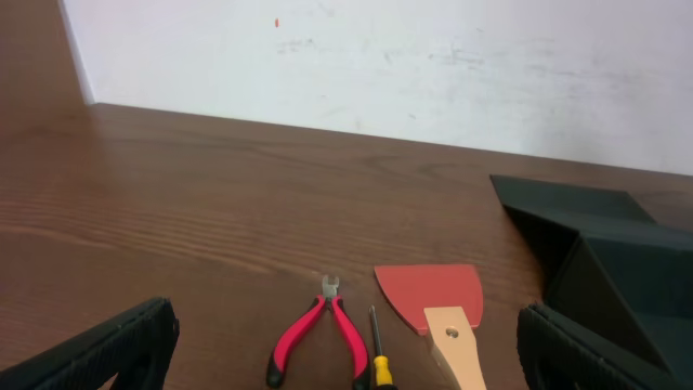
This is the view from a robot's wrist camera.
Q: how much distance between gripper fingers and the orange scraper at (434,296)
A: approximately 229mm
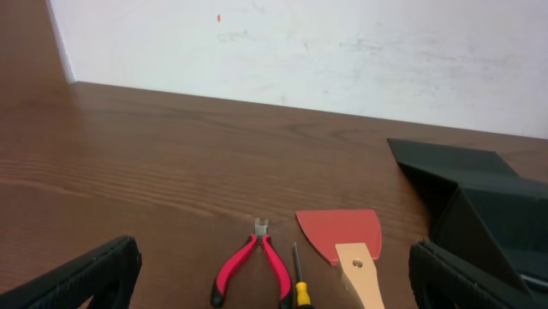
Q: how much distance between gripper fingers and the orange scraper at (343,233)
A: approximately 232mm
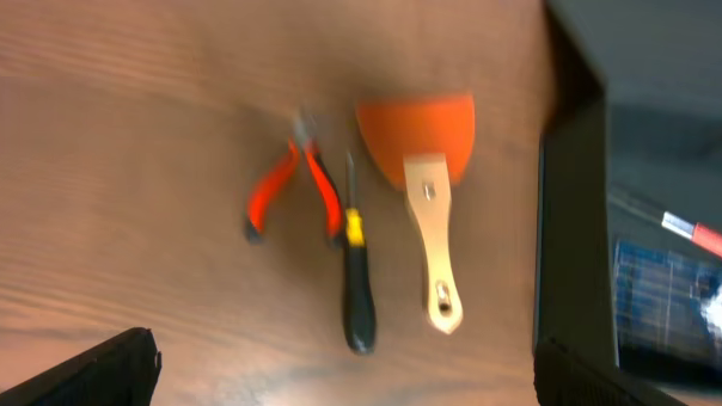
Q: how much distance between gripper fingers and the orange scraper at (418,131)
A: approximately 244mm
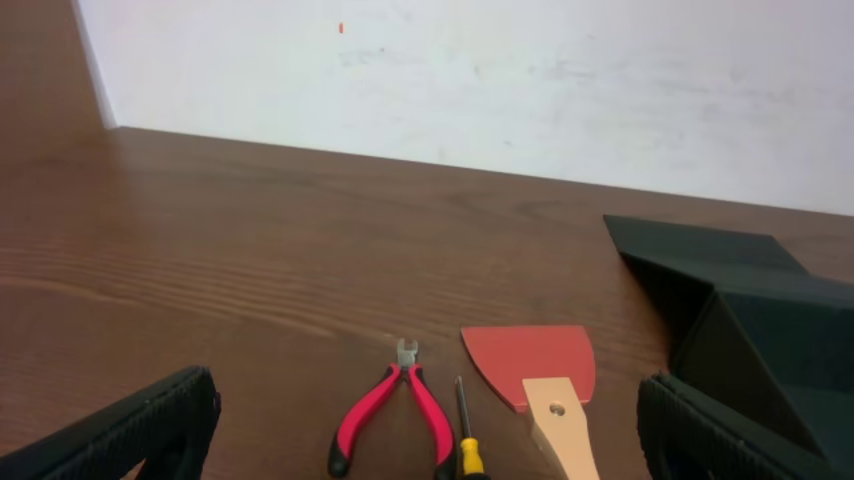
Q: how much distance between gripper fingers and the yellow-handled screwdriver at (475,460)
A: approximately 175mm
